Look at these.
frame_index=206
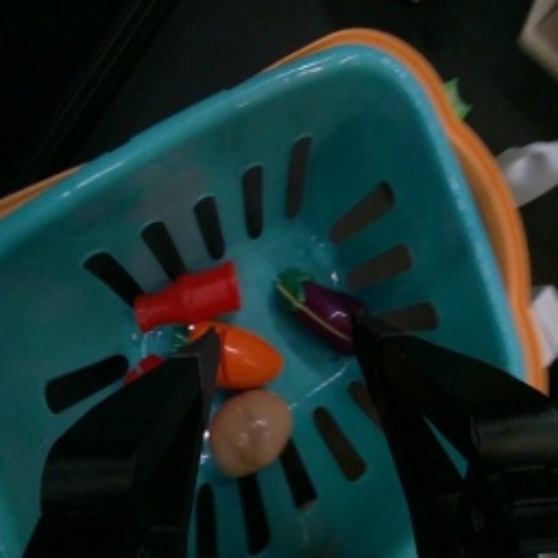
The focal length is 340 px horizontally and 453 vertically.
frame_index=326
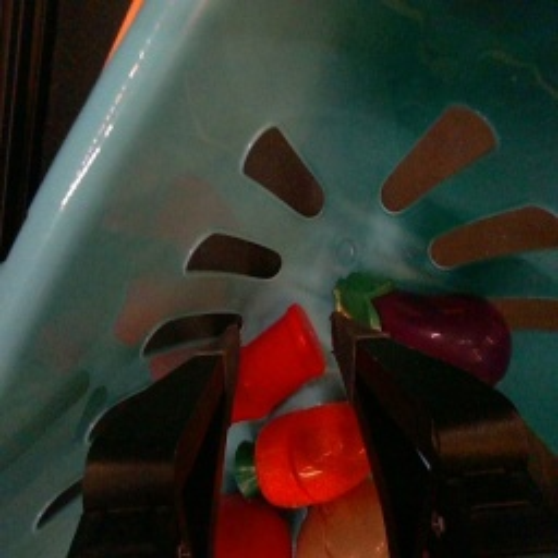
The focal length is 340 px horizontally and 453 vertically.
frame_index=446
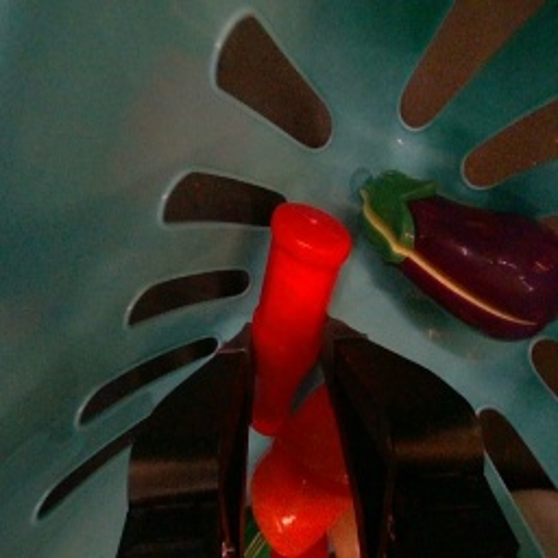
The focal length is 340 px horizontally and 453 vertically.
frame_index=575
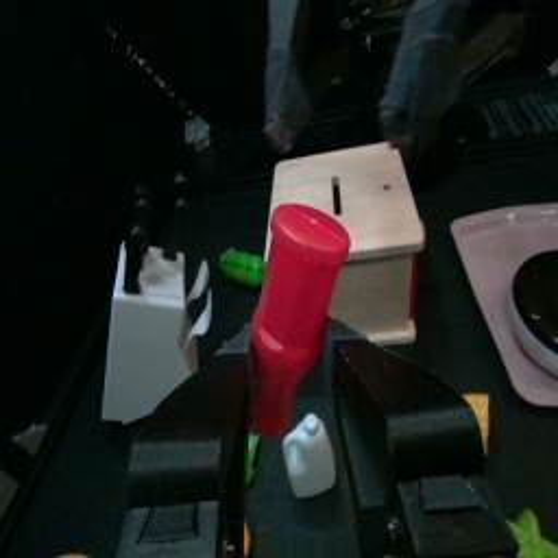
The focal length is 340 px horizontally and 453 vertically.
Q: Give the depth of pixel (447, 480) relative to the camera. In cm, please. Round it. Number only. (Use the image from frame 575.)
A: 7
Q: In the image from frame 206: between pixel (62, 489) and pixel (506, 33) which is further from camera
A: pixel (506, 33)
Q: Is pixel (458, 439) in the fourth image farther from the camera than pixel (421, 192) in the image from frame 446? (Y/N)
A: N
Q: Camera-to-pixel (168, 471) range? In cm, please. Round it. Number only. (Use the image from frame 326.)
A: 7
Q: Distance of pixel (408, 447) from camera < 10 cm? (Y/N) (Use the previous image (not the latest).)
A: Y
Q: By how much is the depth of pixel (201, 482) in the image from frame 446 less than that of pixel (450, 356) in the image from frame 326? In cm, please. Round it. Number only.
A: 7
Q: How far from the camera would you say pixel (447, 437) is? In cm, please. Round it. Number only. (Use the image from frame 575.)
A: 7
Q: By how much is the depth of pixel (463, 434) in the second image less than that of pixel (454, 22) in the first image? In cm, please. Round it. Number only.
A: 26
